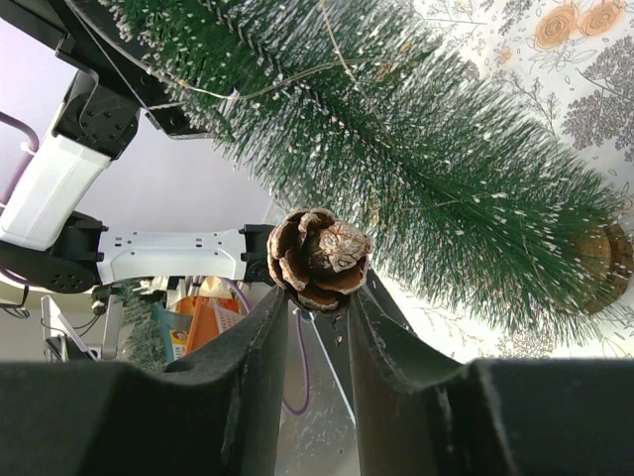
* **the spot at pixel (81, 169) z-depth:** 384 mm
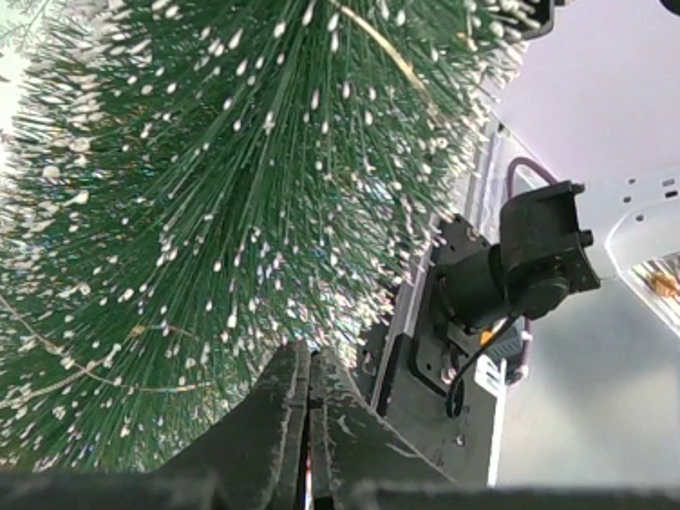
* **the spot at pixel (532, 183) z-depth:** 866 mm
